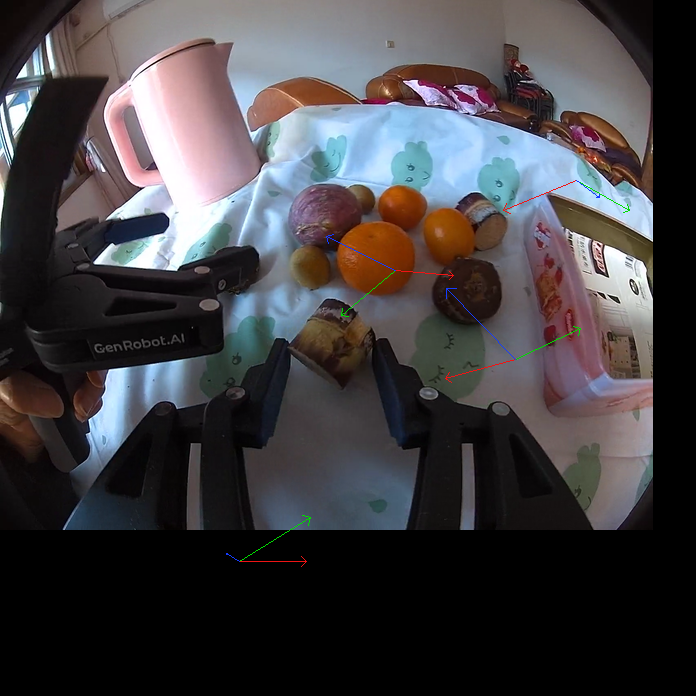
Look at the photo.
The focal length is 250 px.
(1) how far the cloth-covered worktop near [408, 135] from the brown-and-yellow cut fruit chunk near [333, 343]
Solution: about 23.9 cm
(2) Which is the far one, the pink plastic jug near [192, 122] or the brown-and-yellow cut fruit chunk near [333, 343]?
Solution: the pink plastic jug
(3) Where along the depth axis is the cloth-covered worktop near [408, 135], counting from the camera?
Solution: about 22.9 cm
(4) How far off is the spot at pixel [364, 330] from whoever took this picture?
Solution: about 10.9 cm
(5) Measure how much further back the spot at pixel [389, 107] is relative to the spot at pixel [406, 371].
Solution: about 15.1 cm
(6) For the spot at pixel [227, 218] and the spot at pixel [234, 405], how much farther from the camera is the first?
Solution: about 16.0 cm
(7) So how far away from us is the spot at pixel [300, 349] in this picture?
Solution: about 10.4 cm
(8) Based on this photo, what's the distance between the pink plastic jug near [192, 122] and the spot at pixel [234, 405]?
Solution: about 29.7 cm
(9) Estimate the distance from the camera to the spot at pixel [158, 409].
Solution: about 6.1 cm
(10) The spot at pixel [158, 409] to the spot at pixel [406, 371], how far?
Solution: about 9.2 cm
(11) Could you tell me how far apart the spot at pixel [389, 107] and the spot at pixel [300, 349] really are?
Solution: about 28.5 cm
